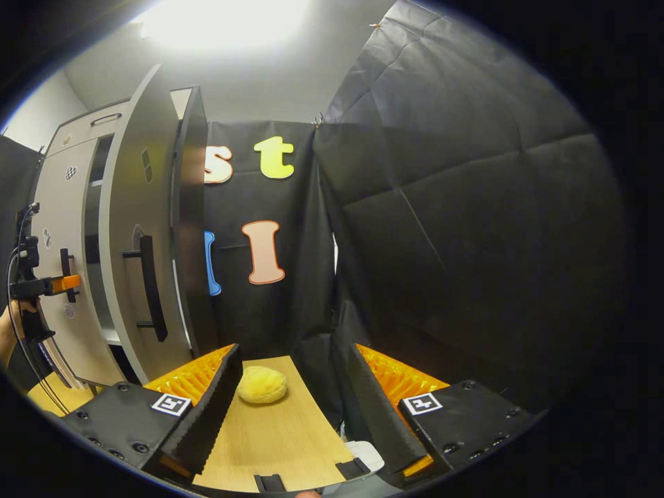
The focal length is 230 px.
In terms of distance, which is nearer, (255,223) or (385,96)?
(385,96)

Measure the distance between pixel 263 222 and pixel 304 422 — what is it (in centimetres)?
21.7

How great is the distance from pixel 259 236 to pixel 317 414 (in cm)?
20.0

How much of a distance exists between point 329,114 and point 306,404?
0.303 m

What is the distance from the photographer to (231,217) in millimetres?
219

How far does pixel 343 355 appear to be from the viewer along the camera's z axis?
0.214 m

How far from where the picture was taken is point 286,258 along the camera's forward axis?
0.782ft

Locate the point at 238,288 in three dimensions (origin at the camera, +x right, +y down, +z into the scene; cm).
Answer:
(-9.8, 4.7, 21.5)

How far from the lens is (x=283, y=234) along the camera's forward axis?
0.783ft

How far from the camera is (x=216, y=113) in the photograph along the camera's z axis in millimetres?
243

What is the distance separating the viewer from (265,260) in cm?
22.9

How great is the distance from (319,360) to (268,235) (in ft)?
0.574

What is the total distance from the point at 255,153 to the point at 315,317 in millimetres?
230

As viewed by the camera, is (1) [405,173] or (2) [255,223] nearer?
(1) [405,173]

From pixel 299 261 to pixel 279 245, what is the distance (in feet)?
0.100

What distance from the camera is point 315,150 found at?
0.251 meters

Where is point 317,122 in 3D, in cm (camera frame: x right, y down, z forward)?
(-1.2, -20.5, 26.7)

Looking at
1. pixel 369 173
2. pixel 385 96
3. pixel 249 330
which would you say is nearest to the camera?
pixel 385 96

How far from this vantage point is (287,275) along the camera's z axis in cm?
23.8

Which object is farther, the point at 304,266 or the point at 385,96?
the point at 304,266

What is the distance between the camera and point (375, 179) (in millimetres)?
128

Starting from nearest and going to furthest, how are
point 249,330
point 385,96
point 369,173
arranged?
point 385,96
point 369,173
point 249,330

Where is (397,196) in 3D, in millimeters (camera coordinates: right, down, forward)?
(37, -32, 115)
